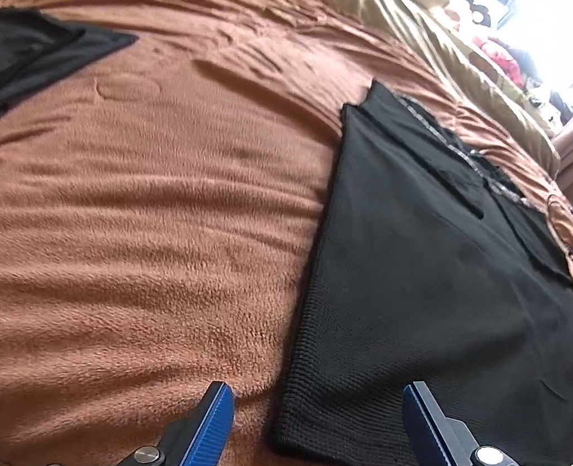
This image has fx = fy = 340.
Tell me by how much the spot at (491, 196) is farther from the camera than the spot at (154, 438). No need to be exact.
Approximately 0.40 meters

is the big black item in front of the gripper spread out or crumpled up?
spread out mostly flat

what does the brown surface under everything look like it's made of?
It looks like a soft, wrinkled fabric, probably a blanket or bedsheet.

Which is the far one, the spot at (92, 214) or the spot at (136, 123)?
The spot at (136, 123)

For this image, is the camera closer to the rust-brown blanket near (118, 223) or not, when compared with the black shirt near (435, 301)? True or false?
True

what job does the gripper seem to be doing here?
It looks like it's handling or folding a dark garment laid out on a bed.

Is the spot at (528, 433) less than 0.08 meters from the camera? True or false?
False

